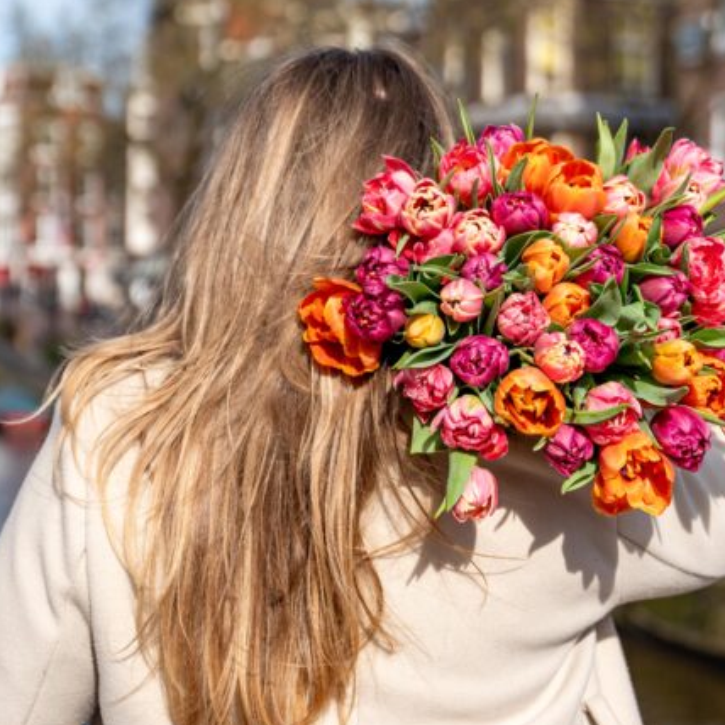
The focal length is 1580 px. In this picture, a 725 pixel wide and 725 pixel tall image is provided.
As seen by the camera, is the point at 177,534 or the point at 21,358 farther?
the point at 21,358

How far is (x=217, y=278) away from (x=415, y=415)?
0.76 feet

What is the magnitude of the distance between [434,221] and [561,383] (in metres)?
0.19

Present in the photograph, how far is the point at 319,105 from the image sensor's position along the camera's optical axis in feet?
5.17

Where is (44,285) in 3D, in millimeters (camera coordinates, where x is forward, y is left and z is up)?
(53820, 10680, 2589)

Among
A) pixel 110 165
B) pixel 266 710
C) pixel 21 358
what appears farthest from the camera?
pixel 21 358

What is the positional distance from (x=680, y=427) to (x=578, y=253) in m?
0.19

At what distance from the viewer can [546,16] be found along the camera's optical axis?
82.7ft

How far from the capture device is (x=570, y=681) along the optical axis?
1.62 metres

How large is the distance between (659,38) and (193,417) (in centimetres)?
2999

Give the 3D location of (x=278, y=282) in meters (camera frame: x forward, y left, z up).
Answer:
(1.51, 0.08, 0.08)

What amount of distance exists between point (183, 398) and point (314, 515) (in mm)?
168

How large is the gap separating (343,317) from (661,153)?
0.42 metres

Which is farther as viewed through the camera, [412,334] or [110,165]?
[110,165]

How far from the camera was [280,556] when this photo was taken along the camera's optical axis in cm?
147

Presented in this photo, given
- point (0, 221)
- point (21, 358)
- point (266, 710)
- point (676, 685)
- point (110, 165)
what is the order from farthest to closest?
point (0, 221)
point (21, 358)
point (110, 165)
point (676, 685)
point (266, 710)

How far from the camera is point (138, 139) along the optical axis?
3186 centimetres

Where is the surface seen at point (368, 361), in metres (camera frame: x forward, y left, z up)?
(1.47, -0.01, 0.00)

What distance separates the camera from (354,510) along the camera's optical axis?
4.80ft

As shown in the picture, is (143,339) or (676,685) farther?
(676,685)

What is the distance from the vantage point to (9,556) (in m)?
1.51

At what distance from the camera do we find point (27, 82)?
3401cm

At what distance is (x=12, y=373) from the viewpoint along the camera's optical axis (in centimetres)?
3877
